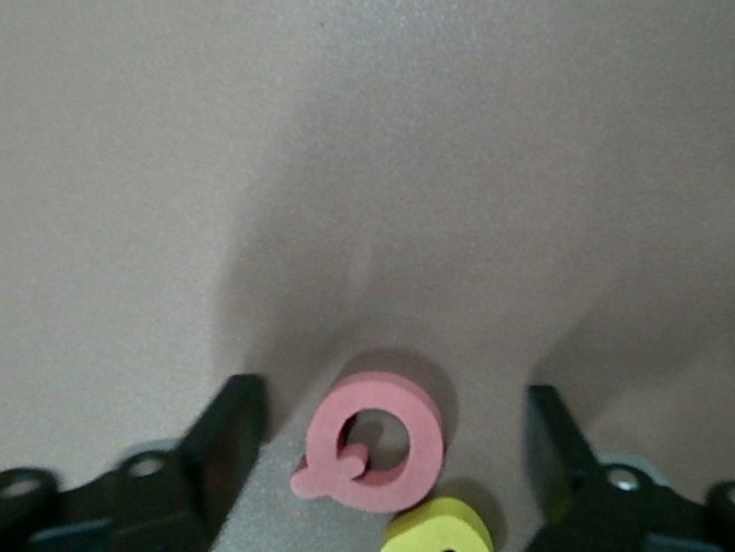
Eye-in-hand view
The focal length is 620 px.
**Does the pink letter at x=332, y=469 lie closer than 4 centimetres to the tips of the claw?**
Yes.

